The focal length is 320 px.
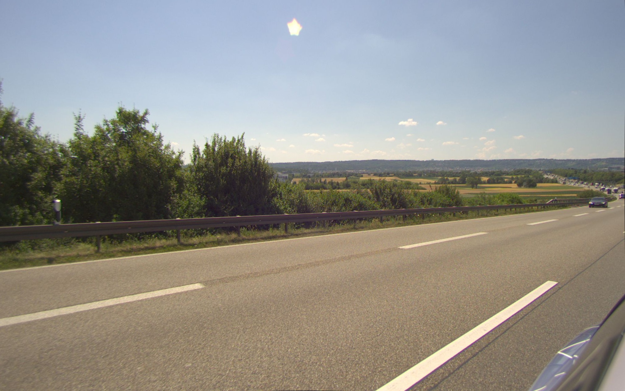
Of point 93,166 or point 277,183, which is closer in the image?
point 93,166

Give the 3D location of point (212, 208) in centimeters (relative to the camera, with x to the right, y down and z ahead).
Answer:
(-430, 70, 1445)

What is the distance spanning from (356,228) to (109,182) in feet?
31.1

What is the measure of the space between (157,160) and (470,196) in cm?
3150

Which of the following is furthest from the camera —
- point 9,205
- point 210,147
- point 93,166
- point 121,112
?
point 210,147

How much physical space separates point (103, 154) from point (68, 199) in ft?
6.39

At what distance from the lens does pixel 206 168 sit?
14.3m

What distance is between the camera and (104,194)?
11.3m

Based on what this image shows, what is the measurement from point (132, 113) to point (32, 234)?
722cm

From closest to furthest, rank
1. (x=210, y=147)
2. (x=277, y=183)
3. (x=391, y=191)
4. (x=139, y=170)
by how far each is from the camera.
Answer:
1. (x=139, y=170)
2. (x=210, y=147)
3. (x=277, y=183)
4. (x=391, y=191)

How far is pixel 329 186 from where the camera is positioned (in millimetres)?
17435

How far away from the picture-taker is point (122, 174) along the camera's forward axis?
11.5m

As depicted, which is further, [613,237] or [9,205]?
[613,237]

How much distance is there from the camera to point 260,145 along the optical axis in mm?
15783

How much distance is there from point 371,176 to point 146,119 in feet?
51.8

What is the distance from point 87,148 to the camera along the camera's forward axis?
40.3ft

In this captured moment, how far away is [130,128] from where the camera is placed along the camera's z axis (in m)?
13.0

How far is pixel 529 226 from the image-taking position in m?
14.8

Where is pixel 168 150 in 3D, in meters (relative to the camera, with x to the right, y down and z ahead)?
(-5.80, -1.67, 13.42)

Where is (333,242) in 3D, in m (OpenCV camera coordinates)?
(0.76, 1.51, 9.96)

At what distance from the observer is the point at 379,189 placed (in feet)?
77.5

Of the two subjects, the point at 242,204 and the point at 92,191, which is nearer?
the point at 92,191

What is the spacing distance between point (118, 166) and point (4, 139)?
10.3 feet
